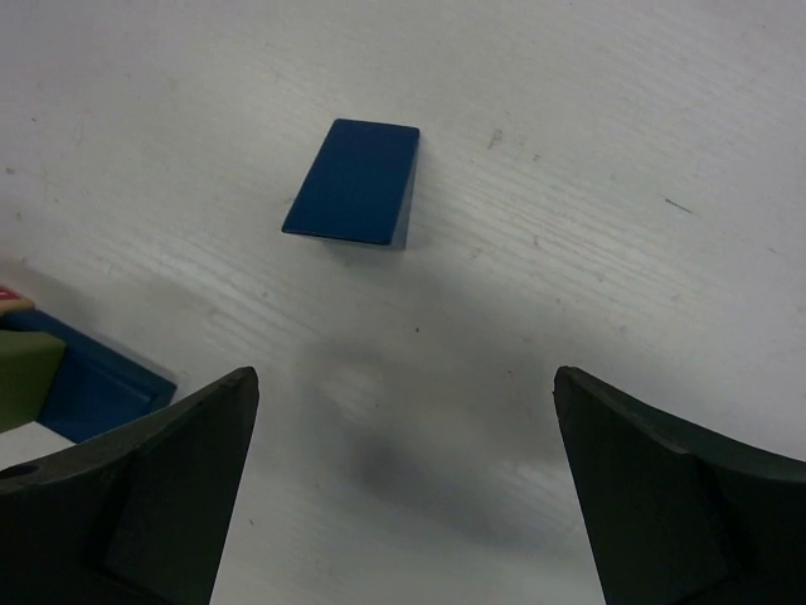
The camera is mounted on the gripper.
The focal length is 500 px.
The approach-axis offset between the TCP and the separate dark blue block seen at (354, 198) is 0.03m.
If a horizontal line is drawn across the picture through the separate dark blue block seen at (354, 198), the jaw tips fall below it.
